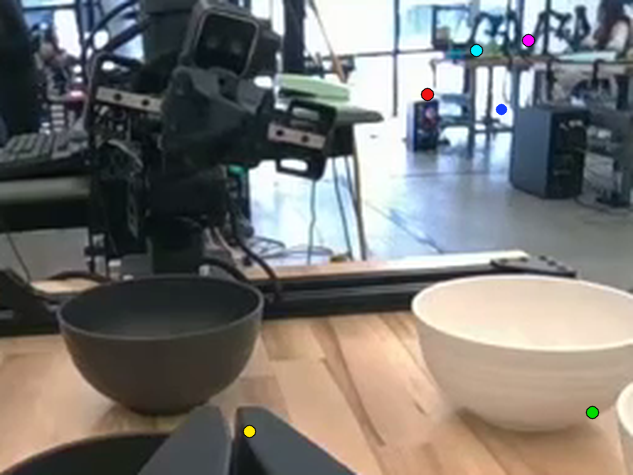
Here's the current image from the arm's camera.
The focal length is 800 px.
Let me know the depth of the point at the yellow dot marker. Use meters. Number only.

0.10

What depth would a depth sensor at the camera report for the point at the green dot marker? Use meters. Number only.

0.53

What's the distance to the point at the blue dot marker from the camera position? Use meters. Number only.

5.86

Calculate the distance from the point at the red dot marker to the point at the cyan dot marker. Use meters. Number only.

0.40

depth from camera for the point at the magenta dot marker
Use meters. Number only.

5.52

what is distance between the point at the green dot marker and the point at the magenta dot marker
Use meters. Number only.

5.30

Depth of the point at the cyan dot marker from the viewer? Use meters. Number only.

5.46

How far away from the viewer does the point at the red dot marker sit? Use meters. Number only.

5.60

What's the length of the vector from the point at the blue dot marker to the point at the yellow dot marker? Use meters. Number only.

5.96

